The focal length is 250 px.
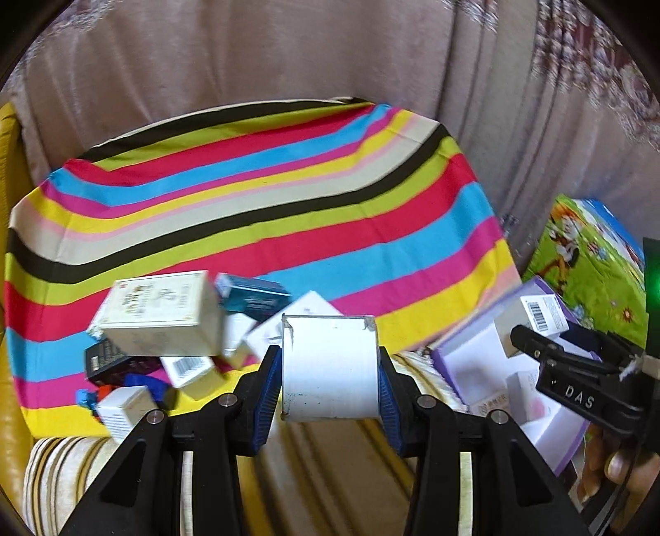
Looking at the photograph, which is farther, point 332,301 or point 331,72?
point 331,72

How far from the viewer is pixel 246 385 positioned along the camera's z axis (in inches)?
3.33

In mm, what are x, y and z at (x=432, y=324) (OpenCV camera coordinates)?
(123, 44, 272)

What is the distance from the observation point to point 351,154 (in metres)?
0.522

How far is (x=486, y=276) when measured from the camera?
29.0 centimetres

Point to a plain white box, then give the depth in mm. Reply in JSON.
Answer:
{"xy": [329, 367], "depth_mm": 103}

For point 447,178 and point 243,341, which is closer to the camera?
point 243,341

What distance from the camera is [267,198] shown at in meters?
0.425

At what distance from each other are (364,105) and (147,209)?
58.0 cm

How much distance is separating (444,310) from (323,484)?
242 mm

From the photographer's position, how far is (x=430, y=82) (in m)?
0.414

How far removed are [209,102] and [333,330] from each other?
2.048 ft

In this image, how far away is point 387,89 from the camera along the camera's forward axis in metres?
0.499

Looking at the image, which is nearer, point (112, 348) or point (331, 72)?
point (112, 348)

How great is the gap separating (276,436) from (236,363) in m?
0.088

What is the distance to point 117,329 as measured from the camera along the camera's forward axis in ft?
0.473

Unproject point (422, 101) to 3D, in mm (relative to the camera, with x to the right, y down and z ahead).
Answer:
(233, -441, 458)

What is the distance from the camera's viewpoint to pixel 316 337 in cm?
10.8
